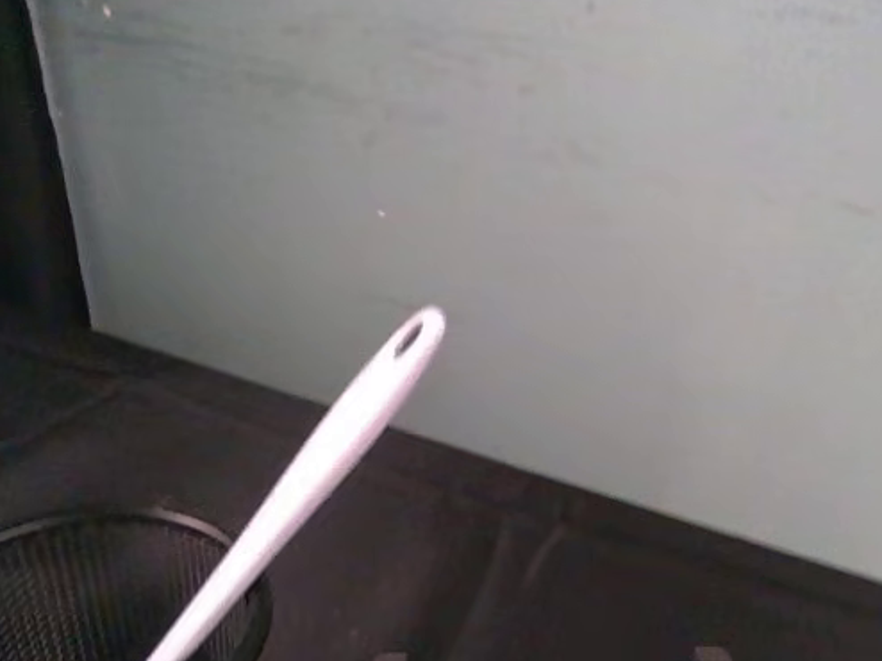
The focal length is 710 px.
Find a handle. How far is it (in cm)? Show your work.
Location: (379, 390)
Edges: (271, 489), (306, 517)
Size in pixels = √((306 − 271)² + (517 − 489)²) = 45 px
Real size ≈ 1.1 cm
Distance = focal length × real size / size in pixels = 710 × 1.1 / 45 = 17.4 cm
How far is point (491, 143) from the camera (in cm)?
65.5
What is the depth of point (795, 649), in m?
0.330
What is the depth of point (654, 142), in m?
0.609
